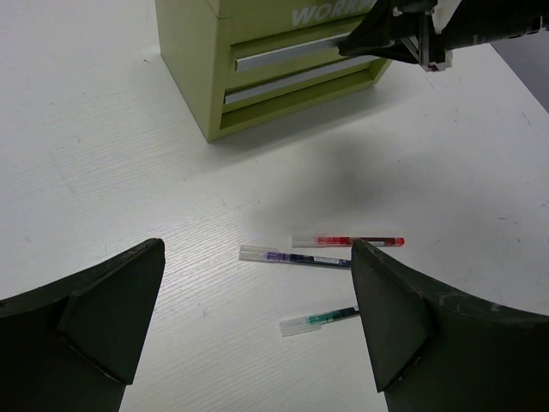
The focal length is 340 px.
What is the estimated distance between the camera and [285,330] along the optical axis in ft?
1.148

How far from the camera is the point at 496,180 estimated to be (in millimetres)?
489

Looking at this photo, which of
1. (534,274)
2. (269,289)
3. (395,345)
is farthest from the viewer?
(534,274)

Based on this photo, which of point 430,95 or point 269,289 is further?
point 430,95

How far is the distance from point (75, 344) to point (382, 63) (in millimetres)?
489

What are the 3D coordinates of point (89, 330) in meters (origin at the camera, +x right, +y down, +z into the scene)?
(-0.048, 0.033, 0.089)

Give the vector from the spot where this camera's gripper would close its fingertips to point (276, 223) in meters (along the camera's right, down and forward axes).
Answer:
(0.016, 0.000, 0.244)

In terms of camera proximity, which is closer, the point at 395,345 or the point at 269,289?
the point at 395,345

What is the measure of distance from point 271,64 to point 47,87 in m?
0.269

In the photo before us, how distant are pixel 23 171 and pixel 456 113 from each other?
0.592 meters

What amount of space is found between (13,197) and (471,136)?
60.6 centimetres

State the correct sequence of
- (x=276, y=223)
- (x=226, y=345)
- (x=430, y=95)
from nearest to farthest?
(x=226, y=345), (x=276, y=223), (x=430, y=95)

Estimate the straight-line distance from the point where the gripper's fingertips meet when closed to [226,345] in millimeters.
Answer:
223

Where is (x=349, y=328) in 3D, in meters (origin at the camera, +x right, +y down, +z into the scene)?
(0.089, 0.130, 0.366)

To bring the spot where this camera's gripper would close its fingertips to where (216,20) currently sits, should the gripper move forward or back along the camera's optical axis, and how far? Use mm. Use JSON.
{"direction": "forward", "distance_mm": 108}

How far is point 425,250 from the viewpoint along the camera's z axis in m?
0.421

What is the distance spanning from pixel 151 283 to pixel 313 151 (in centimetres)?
34.2

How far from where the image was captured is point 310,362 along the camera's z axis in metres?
0.345

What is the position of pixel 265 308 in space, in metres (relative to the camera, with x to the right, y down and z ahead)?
(-0.002, 0.105, 0.355)

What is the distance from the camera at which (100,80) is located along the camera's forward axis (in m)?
0.413

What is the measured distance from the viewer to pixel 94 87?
407 millimetres

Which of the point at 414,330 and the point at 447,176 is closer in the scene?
the point at 414,330

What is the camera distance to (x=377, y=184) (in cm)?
44.3

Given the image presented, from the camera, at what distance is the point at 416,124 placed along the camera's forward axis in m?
0.497

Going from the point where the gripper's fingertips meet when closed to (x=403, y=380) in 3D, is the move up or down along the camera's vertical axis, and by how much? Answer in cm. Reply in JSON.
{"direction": "down", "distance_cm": 3.0}

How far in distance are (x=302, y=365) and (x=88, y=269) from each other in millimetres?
291

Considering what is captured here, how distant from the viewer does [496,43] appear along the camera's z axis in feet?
2.092
